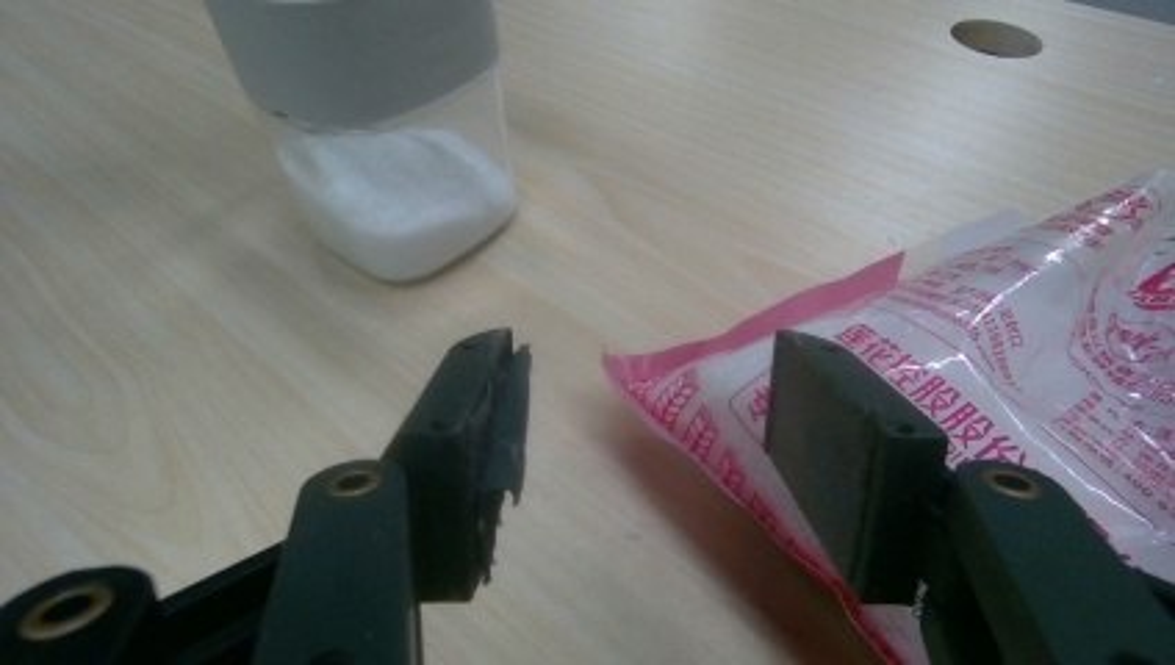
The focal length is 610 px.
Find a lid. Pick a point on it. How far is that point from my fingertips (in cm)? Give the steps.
Where the fingertips would meet: at (634, 368), depth ≈ 11.2 cm
Lid: at (339, 62), depth ≈ 15.8 cm
Ahead = object depth - fingertip depth = 15.8 - 11.2 = 4.6 cm
Right of the fingertips ≈ -7.4 cm
Down from the fingertips ≈ -7.8 cm
Straight-line distance = √(ahead² + right² + down²) = √(4.6² + (-7.4)² + (-7.8)²) = 11.7 cm
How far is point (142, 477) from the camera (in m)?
0.18
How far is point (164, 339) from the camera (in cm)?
21.1
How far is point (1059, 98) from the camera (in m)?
0.31
